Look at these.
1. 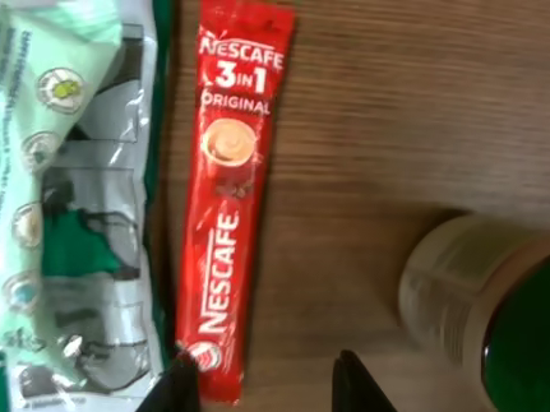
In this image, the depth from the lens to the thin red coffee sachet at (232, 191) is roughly 15.3cm.
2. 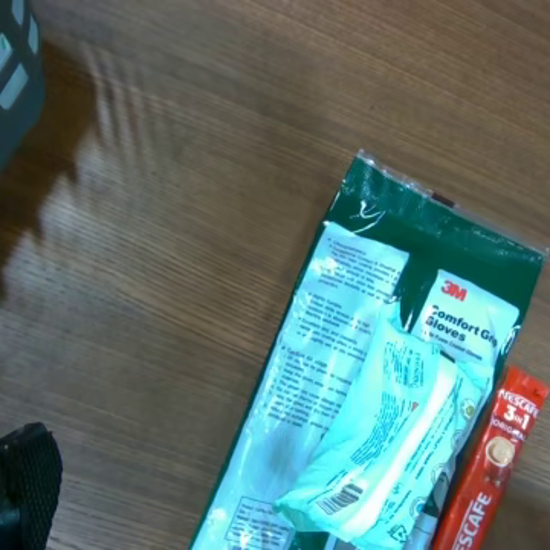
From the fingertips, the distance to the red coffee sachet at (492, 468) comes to 23.2cm.
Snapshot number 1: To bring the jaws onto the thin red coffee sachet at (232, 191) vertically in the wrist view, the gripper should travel 1.8cm up.
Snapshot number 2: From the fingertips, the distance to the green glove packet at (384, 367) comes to 16.1cm.
